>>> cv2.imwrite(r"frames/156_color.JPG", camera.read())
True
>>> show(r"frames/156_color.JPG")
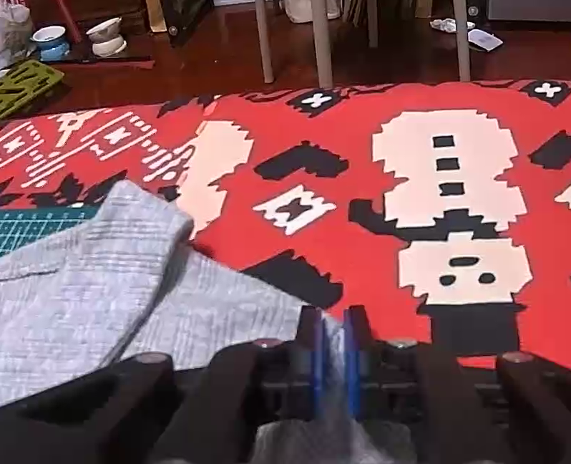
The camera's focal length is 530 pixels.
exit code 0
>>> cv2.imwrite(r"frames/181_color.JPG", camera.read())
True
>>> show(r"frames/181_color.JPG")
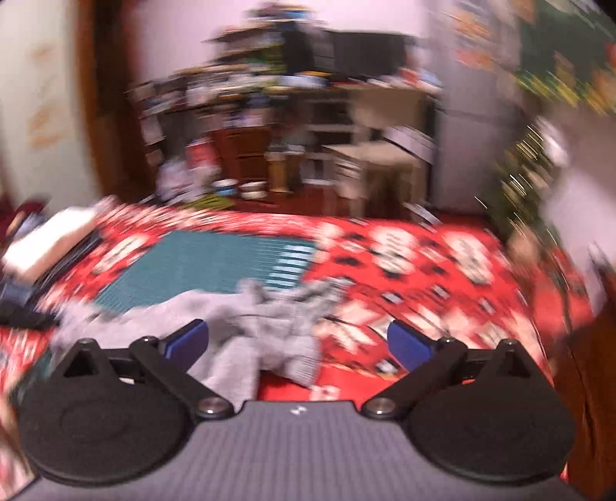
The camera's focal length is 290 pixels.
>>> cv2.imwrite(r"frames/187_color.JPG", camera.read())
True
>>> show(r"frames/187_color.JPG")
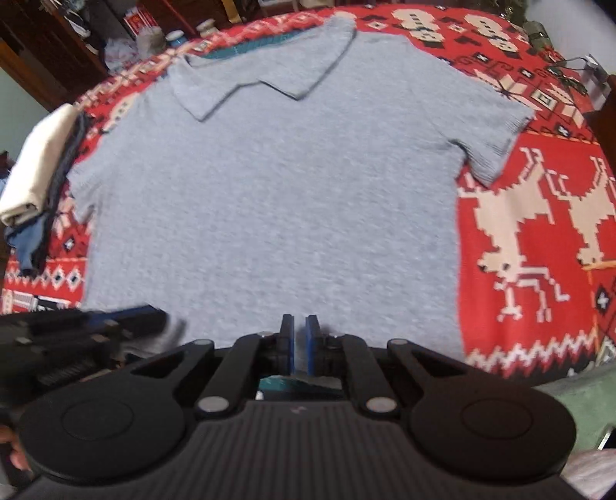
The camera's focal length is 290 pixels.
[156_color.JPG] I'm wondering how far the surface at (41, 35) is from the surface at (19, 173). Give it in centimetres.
168.5 cm.
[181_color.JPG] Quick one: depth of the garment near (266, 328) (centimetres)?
26.7 cm.
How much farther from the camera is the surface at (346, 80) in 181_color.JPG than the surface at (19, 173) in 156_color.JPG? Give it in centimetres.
140.6 cm.
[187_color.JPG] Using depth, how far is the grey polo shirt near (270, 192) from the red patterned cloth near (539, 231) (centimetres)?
23.5 cm.
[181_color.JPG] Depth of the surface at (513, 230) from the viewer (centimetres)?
112.8 cm.
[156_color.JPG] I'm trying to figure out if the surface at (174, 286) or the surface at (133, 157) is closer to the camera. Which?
The surface at (174, 286).
